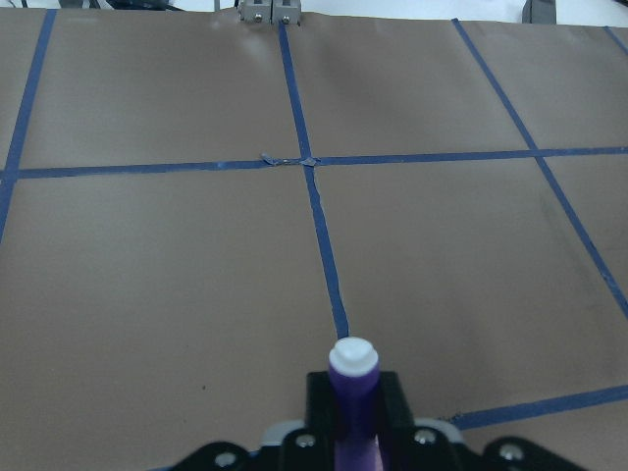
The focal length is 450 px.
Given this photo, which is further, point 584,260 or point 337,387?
point 584,260

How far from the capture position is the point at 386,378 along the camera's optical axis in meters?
0.150

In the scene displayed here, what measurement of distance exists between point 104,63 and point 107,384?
324 millimetres

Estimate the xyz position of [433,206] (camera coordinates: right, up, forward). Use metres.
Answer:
(0.105, 0.028, 0.411)

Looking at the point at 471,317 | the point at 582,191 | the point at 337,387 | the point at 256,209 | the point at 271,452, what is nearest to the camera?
the point at 271,452

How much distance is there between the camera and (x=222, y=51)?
49.1 cm

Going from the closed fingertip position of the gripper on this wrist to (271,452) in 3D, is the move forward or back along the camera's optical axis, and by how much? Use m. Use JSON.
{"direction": "back", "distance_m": 0.046}

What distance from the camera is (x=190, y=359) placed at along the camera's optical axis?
306 mm

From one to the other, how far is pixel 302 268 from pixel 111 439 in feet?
0.559

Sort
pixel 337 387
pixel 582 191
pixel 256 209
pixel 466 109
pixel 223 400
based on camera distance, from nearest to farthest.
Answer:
pixel 337 387 < pixel 223 400 < pixel 256 209 < pixel 582 191 < pixel 466 109

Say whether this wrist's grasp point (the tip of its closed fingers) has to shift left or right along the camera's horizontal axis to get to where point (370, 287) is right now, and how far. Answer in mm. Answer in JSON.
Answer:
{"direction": "right", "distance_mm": 30}

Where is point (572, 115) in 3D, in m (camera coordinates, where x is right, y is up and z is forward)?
(0.291, 0.139, 0.517)

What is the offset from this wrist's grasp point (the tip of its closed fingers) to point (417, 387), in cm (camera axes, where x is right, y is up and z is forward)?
(5.8, -4.7, 15.6)

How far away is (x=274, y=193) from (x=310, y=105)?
123 mm

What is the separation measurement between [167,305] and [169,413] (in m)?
0.074

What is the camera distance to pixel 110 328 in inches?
12.19

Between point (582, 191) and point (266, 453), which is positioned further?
point (582, 191)

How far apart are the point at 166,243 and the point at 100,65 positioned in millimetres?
226

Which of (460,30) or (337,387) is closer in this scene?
(337,387)

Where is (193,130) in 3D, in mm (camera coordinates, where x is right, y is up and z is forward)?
(-114, 99, 422)

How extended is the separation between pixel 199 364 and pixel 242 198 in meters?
0.144

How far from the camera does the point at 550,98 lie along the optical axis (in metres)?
0.529

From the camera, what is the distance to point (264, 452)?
117 mm

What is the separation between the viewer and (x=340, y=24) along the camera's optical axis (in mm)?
553

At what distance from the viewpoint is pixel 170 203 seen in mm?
373

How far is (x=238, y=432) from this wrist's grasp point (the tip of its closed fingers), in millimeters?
153

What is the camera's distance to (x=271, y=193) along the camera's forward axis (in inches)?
15.49
